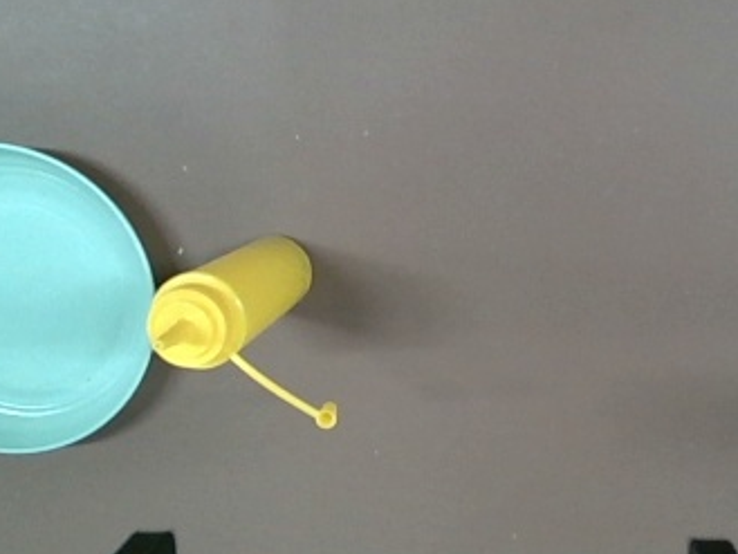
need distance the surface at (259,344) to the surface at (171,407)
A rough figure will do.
Roughly 3 inches

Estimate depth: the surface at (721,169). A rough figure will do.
Roughly 20 inches

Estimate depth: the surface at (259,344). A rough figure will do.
Roughly 23 inches

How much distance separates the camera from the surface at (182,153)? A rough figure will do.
Roughly 22 inches

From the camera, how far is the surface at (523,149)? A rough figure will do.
Roughly 21 inches

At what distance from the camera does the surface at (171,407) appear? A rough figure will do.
Roughly 24 inches

